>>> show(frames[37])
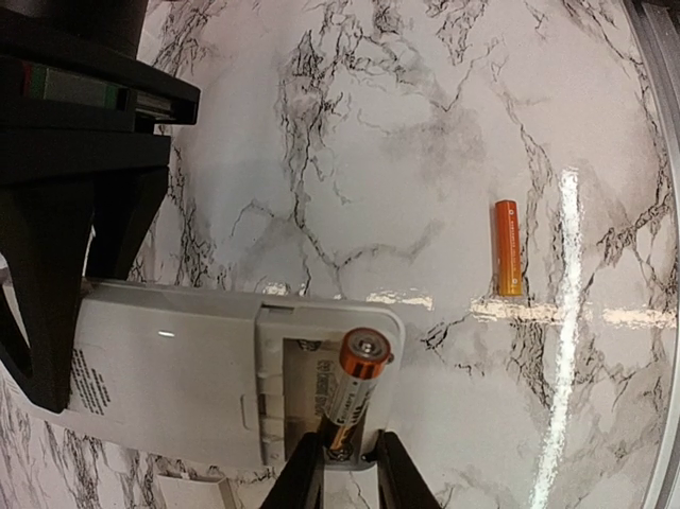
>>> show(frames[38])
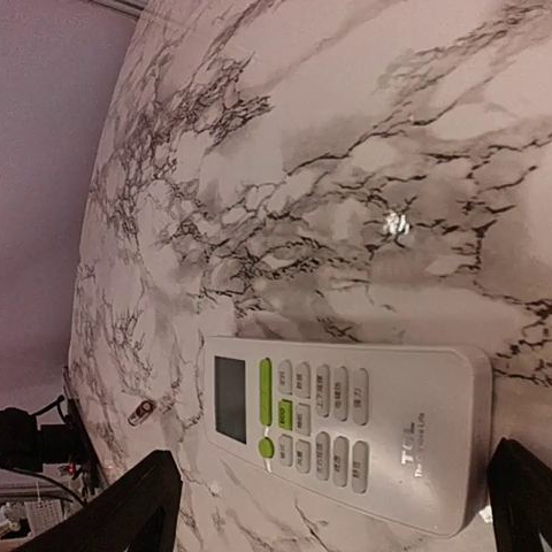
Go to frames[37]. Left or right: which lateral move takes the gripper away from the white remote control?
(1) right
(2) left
(1)
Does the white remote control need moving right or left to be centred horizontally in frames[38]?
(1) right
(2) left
(2)
